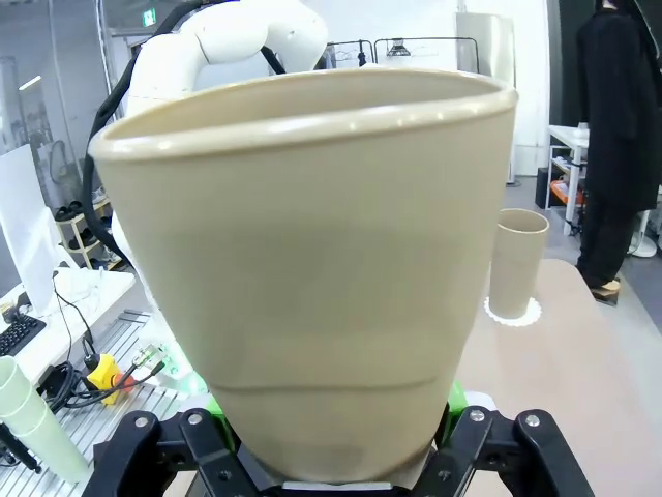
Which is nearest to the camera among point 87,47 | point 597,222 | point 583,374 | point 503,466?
point 503,466

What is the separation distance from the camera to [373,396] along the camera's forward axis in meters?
0.07

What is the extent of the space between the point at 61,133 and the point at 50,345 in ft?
8.50

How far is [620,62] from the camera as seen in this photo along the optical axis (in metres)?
1.21

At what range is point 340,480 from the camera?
9.4 centimetres

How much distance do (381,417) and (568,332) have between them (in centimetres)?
55.0

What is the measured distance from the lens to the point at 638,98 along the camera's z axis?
3.983 feet

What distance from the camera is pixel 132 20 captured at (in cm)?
300.0

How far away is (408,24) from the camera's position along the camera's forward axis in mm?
3076

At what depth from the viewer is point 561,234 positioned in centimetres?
247.6

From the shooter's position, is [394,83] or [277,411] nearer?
[277,411]

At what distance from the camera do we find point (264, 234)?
52mm

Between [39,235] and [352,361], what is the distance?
42.10 inches

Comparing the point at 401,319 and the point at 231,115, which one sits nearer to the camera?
the point at 401,319

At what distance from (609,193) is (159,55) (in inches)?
78.15

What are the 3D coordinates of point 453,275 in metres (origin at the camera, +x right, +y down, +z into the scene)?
(0.020, 0.003, 0.064)

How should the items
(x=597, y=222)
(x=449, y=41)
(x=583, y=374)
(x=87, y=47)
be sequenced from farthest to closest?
(x=449, y=41)
(x=87, y=47)
(x=597, y=222)
(x=583, y=374)

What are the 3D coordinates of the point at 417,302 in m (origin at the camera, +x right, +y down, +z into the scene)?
(0.014, 0.008, 0.063)

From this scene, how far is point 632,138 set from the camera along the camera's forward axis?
1295 mm

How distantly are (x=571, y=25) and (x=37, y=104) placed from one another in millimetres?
4838

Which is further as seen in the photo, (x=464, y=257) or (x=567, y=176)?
(x=567, y=176)

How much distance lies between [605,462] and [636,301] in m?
2.08

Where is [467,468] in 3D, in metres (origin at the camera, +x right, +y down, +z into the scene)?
(0.031, 0.050, 0.076)
